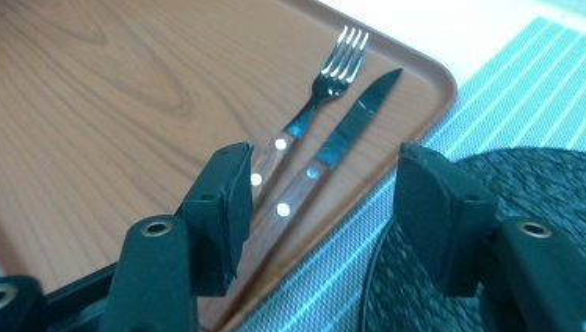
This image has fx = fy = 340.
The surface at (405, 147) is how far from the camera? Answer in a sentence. The z-distance from the camera to the surface at (405, 147) is 9.9 centimeters.
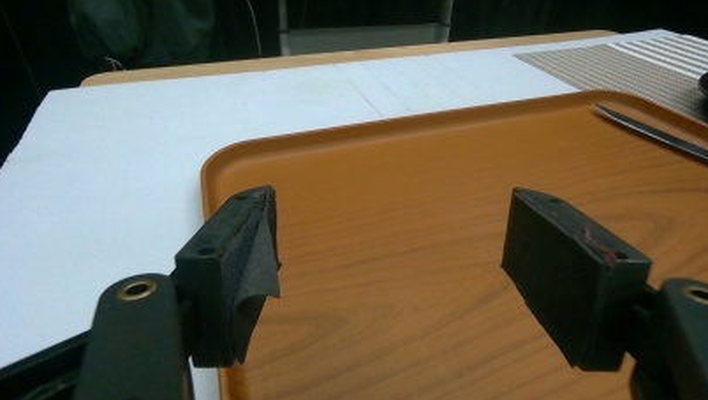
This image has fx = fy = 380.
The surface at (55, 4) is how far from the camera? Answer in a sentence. The z-distance from the camera to the surface at (55, 4) is 94.0 centimeters.
